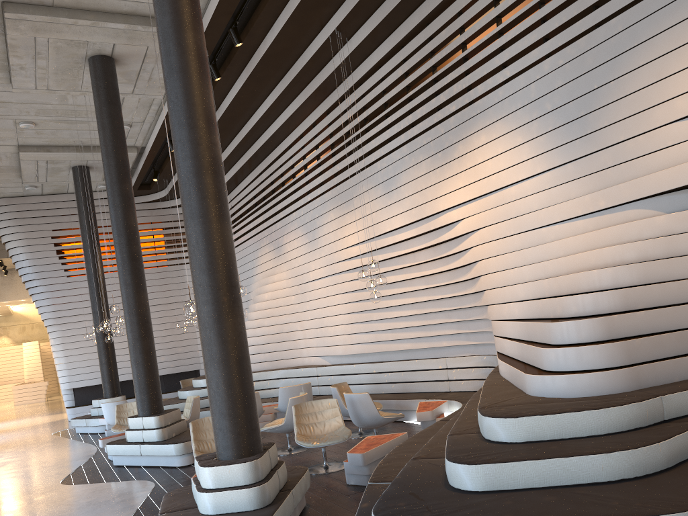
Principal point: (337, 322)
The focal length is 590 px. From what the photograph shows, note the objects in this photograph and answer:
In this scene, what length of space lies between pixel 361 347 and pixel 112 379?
644cm

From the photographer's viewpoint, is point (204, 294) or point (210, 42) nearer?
point (204, 294)

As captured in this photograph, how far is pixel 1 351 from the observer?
31488mm

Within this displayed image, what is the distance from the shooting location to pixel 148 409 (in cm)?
860

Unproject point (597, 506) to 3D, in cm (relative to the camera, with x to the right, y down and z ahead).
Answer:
(132, 94, 301)

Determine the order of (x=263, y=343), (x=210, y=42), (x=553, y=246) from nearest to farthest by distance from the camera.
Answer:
(x=553, y=246) → (x=210, y=42) → (x=263, y=343)

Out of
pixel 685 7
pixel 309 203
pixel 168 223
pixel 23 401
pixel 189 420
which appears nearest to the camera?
pixel 685 7

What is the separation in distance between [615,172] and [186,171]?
371 cm

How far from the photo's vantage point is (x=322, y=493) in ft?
19.4

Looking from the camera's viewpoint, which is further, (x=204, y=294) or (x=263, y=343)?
(x=263, y=343)

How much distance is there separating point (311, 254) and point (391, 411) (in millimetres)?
3487

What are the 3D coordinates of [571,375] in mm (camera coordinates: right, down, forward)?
(1640, 372, 4145)

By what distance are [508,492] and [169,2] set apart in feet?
14.3

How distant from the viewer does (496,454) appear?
3602mm

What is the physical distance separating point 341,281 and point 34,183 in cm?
875

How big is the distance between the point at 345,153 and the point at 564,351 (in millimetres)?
6180

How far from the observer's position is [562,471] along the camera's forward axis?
11.0 feet

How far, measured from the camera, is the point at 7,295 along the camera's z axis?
26637mm

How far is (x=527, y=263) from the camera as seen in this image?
6201 millimetres

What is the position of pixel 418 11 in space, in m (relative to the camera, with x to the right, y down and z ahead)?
(1.01, -3.85, 7.36)

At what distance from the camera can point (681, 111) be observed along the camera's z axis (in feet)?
15.3

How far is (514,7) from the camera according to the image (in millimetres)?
6227

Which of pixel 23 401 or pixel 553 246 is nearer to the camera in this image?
pixel 553 246
